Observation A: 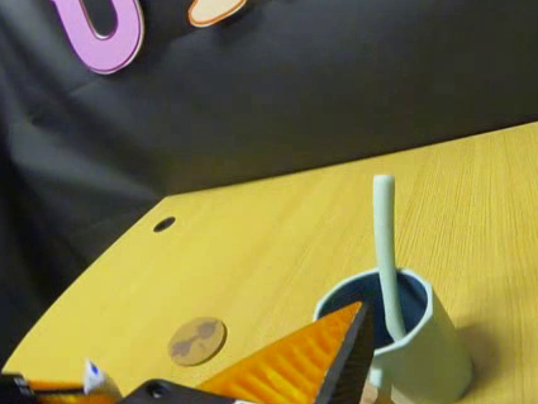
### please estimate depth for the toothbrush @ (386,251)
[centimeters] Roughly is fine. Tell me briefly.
The toothbrush @ (386,251) lies at roughly 23 centimetres from the camera.

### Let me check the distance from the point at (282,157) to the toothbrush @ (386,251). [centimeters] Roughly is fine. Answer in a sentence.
distance from the point at (282,157) to the toothbrush @ (386,251) is roughly 52 centimetres

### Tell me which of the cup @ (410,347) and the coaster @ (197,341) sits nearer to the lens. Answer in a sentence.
Looking at the cup @ (410,347) and the coaster @ (197,341), the camera sits closer to the cup.

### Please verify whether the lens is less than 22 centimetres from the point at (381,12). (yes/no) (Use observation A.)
no

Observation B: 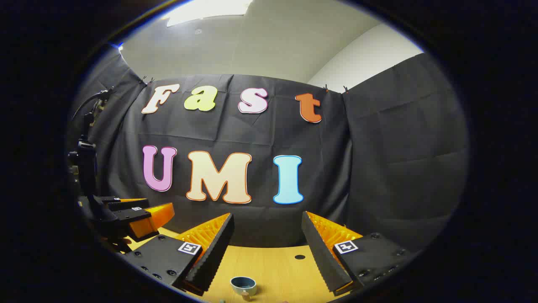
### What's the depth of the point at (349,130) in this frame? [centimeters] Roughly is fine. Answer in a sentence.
Measured from the camera, the point at (349,130) is 94 centimetres away.

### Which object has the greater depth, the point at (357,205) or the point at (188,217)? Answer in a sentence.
Given the point at (357,205) and the point at (188,217), the farther one from the lens is the point at (357,205).

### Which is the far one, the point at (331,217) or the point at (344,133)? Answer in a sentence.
Checking the point at (331,217) against the point at (344,133), the farther from the camera turns out to be the point at (344,133).

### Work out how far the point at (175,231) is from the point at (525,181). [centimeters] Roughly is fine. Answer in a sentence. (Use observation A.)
The Euclidean distance from the point at (175,231) to the point at (525,181) measures 62 centimetres.

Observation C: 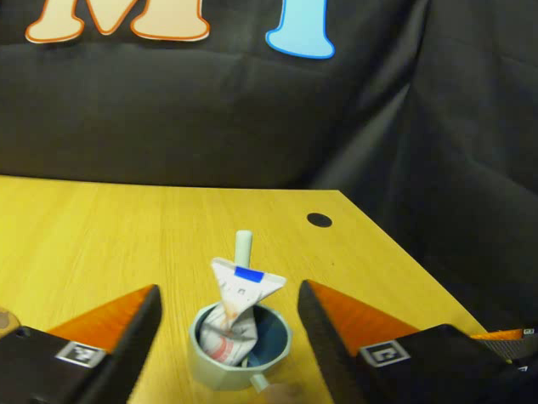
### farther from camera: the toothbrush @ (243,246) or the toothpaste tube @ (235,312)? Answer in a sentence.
For the toothbrush @ (243,246) versus the toothpaste tube @ (235,312), the deeper object is the toothbrush.

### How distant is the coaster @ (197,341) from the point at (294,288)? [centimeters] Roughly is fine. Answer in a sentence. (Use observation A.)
Going straight from the point at (294,288) to the coaster @ (197,341) covers 14 centimetres.

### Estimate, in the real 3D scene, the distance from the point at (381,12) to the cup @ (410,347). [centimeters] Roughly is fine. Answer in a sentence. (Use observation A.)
The distance from the point at (381,12) to the cup @ (410,347) is 50 centimetres.

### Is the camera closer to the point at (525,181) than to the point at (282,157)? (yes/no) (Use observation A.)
yes

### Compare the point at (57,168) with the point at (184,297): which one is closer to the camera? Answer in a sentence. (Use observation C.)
Of the point at (57,168) and the point at (184,297), the one in front from the camera's view is the point at (184,297).

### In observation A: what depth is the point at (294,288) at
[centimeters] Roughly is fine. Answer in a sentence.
Relative to the camera, the point at (294,288) sits at a depth of 45 centimetres.

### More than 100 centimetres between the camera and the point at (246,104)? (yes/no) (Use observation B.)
no

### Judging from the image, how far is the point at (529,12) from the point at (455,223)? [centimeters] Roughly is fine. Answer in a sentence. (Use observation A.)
Going straight from the point at (529,12) to the point at (455,223) covers 35 centimetres.

